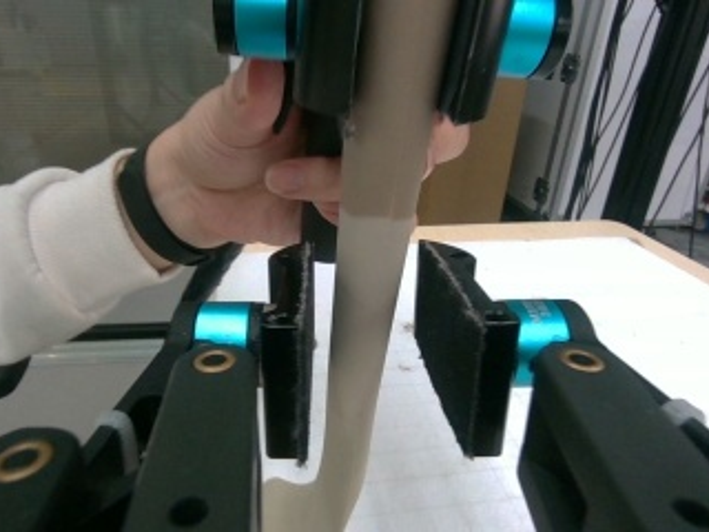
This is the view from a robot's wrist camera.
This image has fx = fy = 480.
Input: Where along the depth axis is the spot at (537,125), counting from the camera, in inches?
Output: 84.4 in.
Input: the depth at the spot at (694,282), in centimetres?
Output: 53.2 cm.
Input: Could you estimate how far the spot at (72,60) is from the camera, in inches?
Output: 86.3 in.
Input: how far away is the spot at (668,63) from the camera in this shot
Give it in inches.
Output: 47.8 in.
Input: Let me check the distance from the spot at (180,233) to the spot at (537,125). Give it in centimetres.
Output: 219.4 cm.
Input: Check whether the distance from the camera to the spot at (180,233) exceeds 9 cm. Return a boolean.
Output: True
